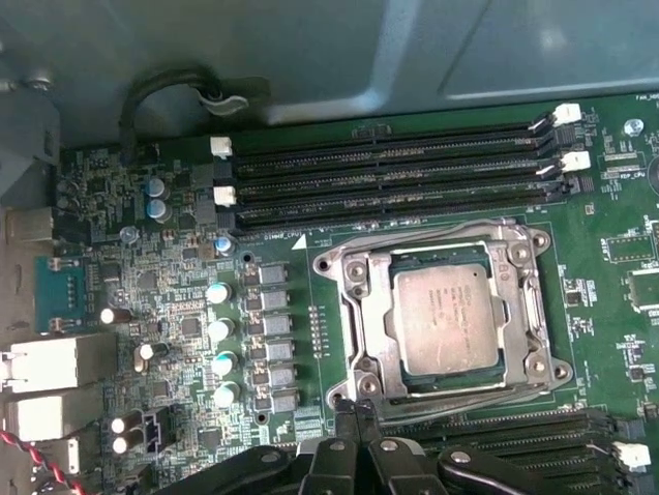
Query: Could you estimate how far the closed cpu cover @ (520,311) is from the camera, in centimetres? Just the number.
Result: 16.7
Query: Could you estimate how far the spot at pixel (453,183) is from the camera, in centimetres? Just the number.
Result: 17.7
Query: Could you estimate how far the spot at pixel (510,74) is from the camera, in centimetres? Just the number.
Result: 16.3
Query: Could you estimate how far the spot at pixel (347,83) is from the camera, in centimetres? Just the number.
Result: 16.3
